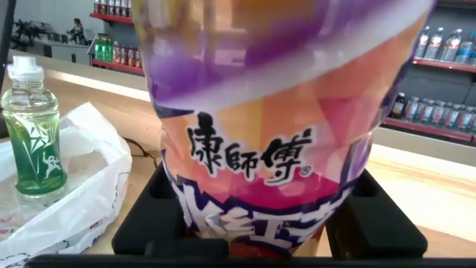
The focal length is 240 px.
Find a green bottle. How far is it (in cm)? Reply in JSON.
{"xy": [39, 181], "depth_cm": 35.4}
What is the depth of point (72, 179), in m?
0.400
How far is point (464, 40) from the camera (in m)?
1.450
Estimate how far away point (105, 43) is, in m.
1.943
